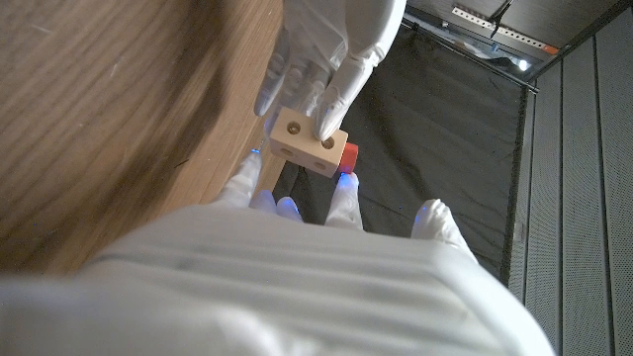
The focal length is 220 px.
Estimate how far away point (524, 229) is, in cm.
134.2
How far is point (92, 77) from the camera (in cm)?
13.6
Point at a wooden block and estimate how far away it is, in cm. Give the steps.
Pixel: (295, 144)
Edge pixels: (273, 128), (340, 156)
Apparent size = √((340 − 273)² + (156 − 128)²) = 73 px
True size ≈ 6.1 cm
Depth = focal length × true size ÷ apparent size = 220 × 6.1 ÷ 73 = 18.4 cm
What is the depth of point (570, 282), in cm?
107.9
